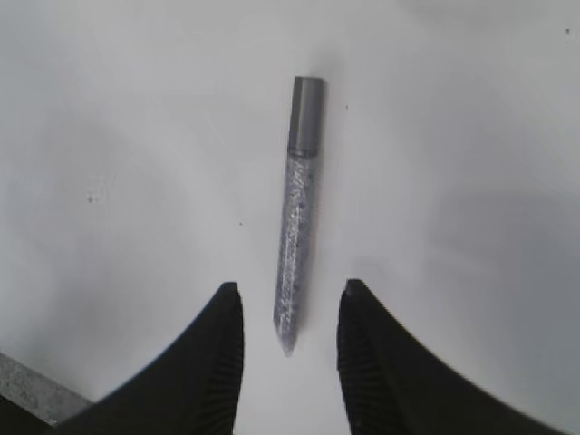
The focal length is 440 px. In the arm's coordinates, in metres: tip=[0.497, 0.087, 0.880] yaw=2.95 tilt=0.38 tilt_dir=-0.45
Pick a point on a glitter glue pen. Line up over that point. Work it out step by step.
Glitter glue pen: at (297, 217)
Where the gripper would land: (355, 195)
Gap right in the image ≈ -0.024 m
Gap up in the image ≈ -0.010 m
Image right, in the arm's axes = (cos(yaw), sin(yaw)) = (cos(2.95), sin(2.95)) = (-0.982, 0.190)
Image up, in the arm's axes = (-sin(yaw), cos(yaw)) = (-0.190, -0.982)
Move = gap right · image right + gap up · image up = -0.024 · (-0.982, 0.190) + (-0.010) · (-0.190, -0.982) = (0.025, 0.005) m
New position = tip + move = (0.497, 0.087) + (0.025, 0.005) = (0.522, 0.092) m
Length of the move = √(0.025² + 0.005²) = 0.025 m
Lined up to begin with (within 0.02 m)? 0.025 ≥ 0.02, so no
